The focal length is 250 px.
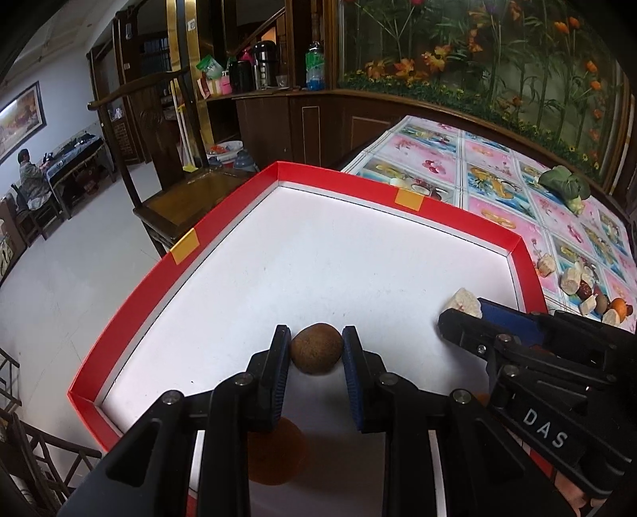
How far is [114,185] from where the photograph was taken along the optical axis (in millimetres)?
2200

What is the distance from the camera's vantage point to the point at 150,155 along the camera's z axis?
2.325ft

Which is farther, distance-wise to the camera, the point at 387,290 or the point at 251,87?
the point at 251,87

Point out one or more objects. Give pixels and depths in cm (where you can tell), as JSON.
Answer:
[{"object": "red-walled tray", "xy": [223, 235], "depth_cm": 18.0}, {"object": "wooden chair", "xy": [187, 195], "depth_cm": 79.5}, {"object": "round brown fruit", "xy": [317, 349], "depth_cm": 9.8}, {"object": "green leafy vegetable", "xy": [565, 185]}]

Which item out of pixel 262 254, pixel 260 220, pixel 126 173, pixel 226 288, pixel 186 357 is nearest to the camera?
pixel 186 357

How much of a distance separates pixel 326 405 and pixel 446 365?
0.239 ft

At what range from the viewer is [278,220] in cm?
20.0

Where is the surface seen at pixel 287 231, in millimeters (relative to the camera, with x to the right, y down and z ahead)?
(-23, -30, 192)

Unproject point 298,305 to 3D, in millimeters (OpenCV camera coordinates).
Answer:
(-11, 22, 145)

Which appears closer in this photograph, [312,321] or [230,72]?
[312,321]

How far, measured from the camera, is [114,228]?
153.9 cm

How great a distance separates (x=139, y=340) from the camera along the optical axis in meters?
0.116

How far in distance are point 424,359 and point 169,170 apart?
1.046 meters

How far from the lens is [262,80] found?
49.25 inches

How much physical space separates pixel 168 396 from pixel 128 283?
58.44 inches

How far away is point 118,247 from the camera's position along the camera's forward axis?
1.361 m

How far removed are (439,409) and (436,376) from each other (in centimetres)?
6.2

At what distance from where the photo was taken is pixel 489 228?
0.186 metres
